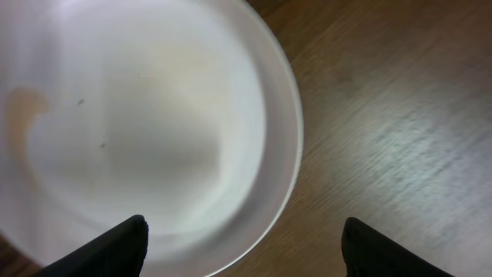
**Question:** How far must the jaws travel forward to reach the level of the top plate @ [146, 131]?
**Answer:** 81 mm.

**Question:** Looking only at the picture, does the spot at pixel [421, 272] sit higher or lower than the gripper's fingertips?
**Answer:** Lower.

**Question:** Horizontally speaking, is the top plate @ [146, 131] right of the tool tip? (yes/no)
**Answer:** No.

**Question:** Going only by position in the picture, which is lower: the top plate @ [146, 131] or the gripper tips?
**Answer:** The gripper tips.

